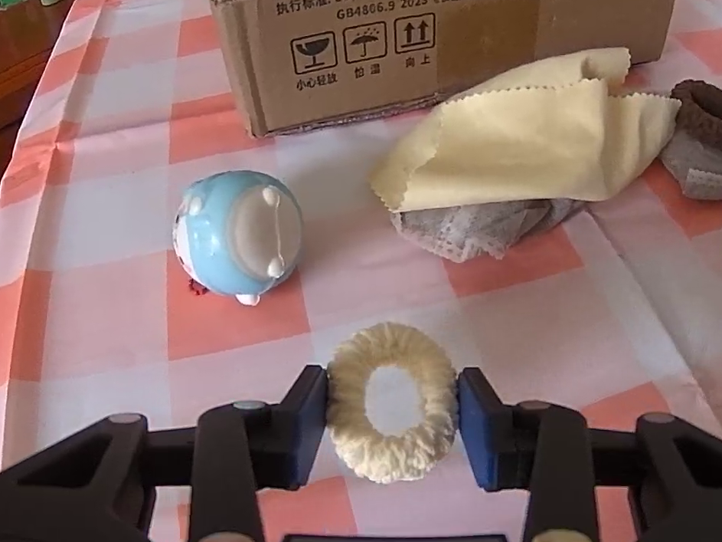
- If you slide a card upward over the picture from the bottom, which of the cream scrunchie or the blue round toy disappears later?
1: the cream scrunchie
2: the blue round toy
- 2
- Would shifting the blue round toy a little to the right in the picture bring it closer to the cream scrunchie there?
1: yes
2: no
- 1
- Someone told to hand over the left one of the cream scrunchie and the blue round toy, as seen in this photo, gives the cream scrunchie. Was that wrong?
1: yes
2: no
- 1
